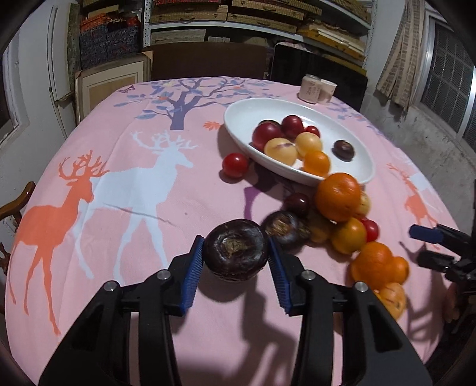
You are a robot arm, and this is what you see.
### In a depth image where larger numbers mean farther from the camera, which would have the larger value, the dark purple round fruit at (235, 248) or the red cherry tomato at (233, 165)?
the red cherry tomato

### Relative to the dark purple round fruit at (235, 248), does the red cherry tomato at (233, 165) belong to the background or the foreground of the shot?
the background

